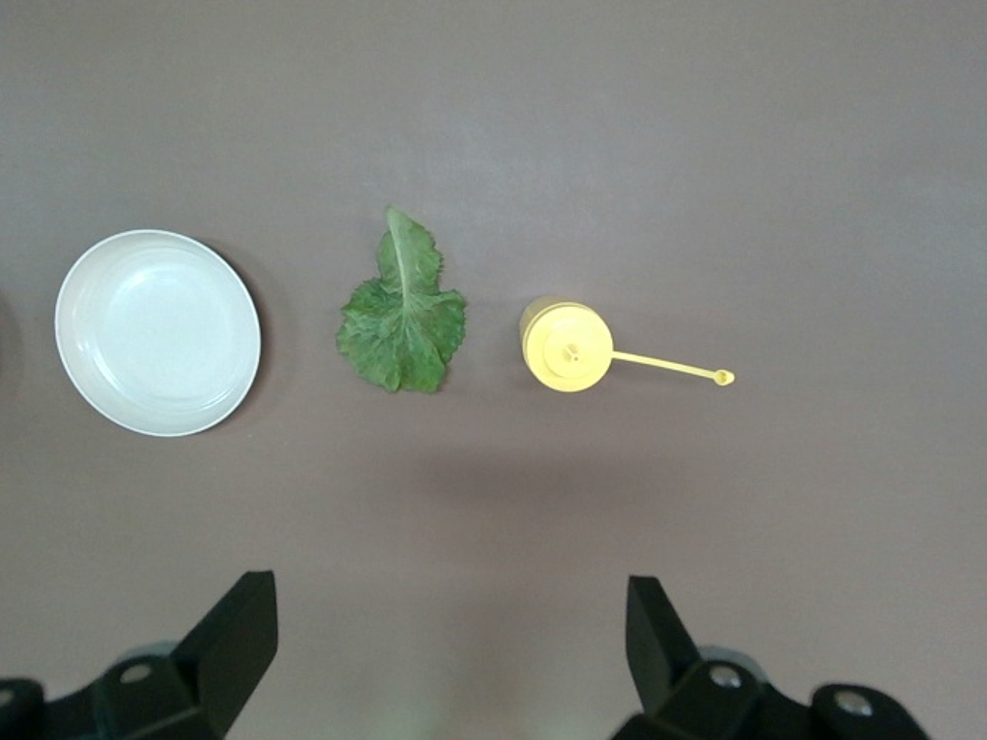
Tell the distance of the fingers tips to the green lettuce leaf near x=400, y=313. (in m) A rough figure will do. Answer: 0.43 meters
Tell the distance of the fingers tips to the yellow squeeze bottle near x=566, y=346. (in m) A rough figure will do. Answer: 0.26 meters
